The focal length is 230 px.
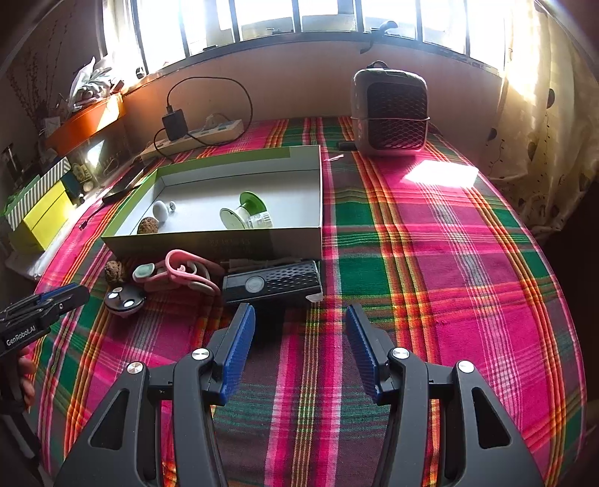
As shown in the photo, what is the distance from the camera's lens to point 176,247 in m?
0.19

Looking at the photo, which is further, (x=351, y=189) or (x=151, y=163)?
(x=151, y=163)

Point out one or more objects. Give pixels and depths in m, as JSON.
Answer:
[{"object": "shallow cardboard box", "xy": [210, 244], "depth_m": 0.179}, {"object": "black speaker", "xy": [273, 287], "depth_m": 0.145}, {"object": "walnut", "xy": [147, 226], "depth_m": 0.208}, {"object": "plaid tabletop", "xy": [431, 262], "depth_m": 0.171}]

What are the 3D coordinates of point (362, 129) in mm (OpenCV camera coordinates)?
(88, -164, 270)

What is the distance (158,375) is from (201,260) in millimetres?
110

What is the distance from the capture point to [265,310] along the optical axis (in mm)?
158

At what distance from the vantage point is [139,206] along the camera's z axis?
25.2cm

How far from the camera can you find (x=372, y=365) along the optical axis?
0.07 m

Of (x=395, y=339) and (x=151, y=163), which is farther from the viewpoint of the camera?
(x=151, y=163)

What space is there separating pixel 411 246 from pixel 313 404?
0.486 feet

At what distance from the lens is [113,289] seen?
0.17 m

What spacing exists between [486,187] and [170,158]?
1.919 feet

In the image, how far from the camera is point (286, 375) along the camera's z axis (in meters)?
0.13

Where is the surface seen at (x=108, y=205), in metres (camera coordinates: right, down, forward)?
(-0.355, -0.086, 0.316)

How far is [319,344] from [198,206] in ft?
0.69

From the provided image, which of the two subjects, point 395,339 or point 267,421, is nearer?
point 267,421

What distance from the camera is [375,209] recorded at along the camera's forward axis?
0.730 feet

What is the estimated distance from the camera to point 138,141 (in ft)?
1.70
